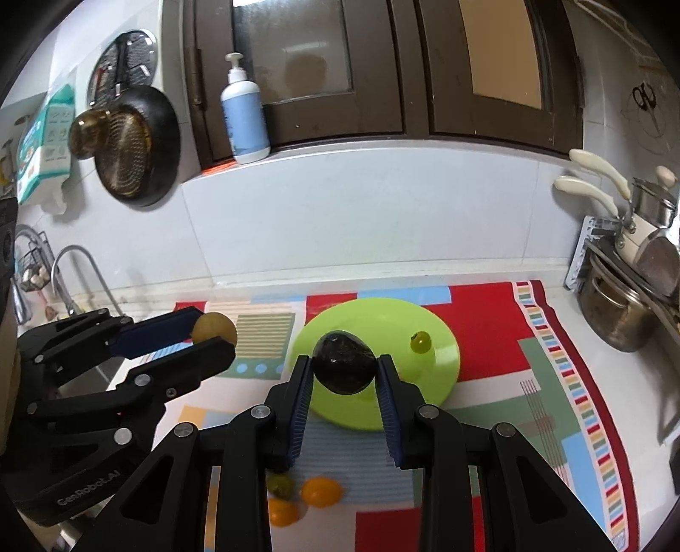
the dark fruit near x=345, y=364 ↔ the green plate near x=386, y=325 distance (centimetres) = 28.0
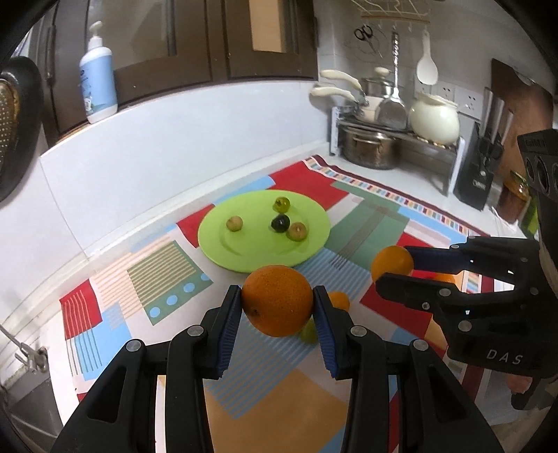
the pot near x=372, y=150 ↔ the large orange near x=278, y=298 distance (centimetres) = 57.6
